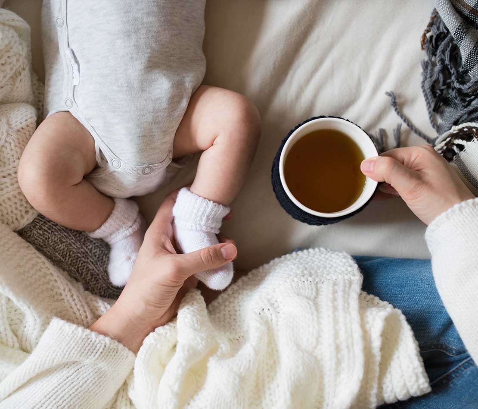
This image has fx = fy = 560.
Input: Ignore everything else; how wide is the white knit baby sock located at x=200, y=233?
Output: 2.2 inches
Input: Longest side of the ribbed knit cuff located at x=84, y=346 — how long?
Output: 3.2 inches
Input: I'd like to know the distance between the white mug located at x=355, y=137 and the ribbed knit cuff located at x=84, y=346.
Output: 11.7 inches
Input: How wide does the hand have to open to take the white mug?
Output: 3.4 inches
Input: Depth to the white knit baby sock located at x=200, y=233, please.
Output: 20.4 inches
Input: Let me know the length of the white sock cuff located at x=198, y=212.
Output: 1.8 inches
